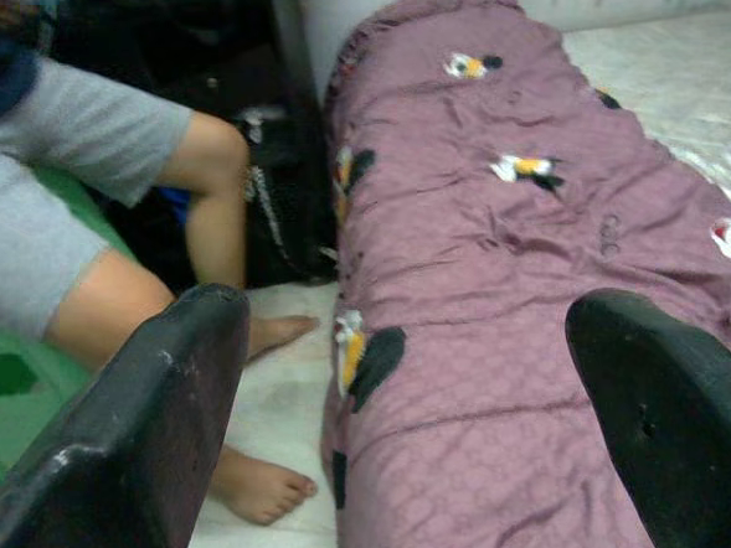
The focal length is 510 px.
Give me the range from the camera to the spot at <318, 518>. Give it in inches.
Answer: 33.1 inches
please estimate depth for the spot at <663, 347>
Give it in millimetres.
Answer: 69 millimetres
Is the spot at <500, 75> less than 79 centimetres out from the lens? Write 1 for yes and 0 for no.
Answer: 0
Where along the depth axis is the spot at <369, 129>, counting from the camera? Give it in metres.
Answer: 0.974 metres
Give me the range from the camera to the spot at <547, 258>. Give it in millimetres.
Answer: 599 millimetres
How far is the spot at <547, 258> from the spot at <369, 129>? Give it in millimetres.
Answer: 501 millimetres
